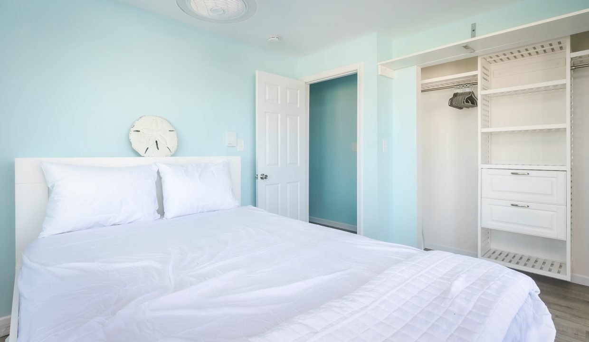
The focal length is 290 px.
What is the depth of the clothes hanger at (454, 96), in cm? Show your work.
Opposite edges: (456, 86), (460, 109)
True span ≈ 24.9 cm
Span in pixels = √((460 - 456)² + (109 - 86)²) = 23 px
Distance = focal length × true span / span in pixels = 290 × 24.9 / 23 = 314.0 cm
